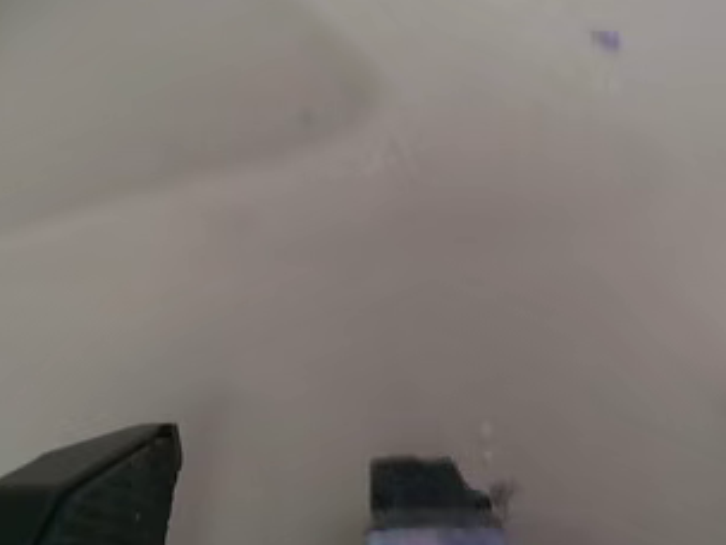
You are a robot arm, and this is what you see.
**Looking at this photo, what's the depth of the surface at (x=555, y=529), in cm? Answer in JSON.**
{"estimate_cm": 11.8}

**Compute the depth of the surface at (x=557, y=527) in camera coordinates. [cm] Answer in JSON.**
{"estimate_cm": 11.8}

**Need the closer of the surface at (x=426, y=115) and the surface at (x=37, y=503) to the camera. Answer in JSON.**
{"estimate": "surface at (x=37, y=503)"}

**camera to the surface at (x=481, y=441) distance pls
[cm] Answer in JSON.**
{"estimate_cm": 12.9}

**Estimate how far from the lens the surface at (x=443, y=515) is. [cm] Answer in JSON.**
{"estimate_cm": 10.7}

